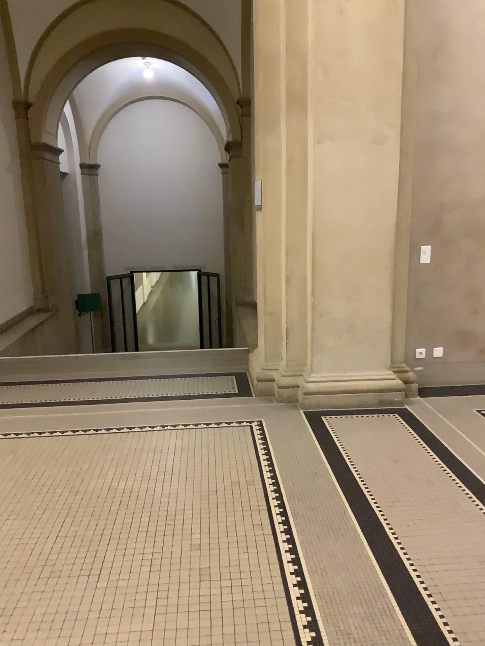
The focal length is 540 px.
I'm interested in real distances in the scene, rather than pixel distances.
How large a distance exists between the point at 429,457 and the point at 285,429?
1.01m

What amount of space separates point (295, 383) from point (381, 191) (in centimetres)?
165

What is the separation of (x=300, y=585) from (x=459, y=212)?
3362 mm

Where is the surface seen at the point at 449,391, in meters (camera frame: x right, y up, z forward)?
(1.82, -0.66, 4.69)

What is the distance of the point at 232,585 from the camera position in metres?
2.29

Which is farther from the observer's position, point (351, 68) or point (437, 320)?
point (437, 320)

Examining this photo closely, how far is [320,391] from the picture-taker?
429 centimetres

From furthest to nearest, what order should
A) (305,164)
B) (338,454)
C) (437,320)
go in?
1. (437,320)
2. (305,164)
3. (338,454)

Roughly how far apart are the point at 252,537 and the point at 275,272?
2322 mm

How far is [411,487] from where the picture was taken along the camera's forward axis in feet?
9.94

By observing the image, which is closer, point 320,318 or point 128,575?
point 128,575

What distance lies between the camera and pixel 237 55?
466cm

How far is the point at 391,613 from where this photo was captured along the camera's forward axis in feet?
6.93

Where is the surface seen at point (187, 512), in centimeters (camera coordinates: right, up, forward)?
(-29, -104, 285)

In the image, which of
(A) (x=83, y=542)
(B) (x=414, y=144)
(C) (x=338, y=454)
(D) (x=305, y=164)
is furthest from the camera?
(B) (x=414, y=144)

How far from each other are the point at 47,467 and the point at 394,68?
364 cm

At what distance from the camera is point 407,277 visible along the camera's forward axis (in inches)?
174

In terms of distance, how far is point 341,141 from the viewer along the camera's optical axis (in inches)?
156

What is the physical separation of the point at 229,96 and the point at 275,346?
2.30 m

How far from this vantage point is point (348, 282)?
418cm

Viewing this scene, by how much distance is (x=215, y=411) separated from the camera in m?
4.27

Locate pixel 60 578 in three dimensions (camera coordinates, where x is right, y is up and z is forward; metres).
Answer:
(-0.79, -1.15, 2.36)

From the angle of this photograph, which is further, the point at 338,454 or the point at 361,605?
the point at 338,454
